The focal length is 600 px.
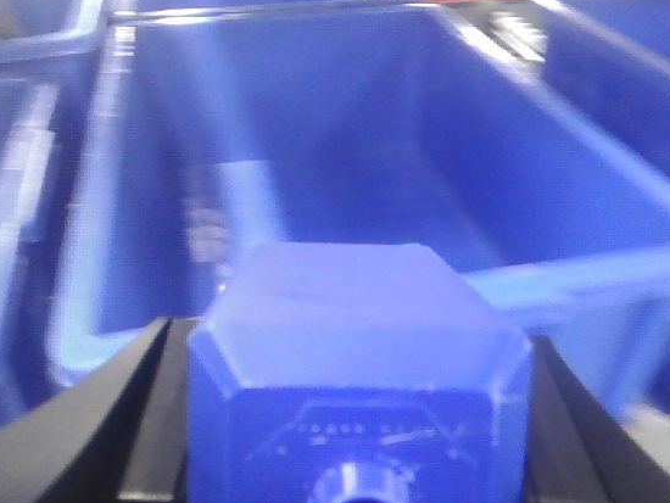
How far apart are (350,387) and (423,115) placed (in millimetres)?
656

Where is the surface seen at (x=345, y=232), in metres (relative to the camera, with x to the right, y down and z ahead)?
(0.011, -0.020, 0.617)

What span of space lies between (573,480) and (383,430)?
0.085 ft

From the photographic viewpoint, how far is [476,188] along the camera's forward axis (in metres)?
0.59

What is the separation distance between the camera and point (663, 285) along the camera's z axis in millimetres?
329

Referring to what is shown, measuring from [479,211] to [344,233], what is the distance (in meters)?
0.14

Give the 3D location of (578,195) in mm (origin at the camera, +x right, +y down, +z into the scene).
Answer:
(177, -41, 438)

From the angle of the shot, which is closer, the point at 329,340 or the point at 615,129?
the point at 329,340

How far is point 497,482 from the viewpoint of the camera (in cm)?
7.4

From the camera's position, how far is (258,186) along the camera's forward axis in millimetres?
680

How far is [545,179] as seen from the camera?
475 millimetres

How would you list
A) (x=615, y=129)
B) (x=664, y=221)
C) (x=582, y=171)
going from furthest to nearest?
(x=615, y=129), (x=582, y=171), (x=664, y=221)

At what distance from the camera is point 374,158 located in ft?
2.36

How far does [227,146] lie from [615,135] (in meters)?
0.41

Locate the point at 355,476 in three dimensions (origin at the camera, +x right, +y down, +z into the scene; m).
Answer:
(0.002, 0.026, 0.071)

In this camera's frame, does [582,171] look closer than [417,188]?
Yes

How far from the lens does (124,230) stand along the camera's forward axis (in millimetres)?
404

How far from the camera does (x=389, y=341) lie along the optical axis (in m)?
0.08

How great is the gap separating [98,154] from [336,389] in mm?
392

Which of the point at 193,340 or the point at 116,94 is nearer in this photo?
the point at 193,340

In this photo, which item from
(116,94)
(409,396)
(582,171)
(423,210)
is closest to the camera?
(409,396)

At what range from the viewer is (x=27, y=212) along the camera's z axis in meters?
0.37
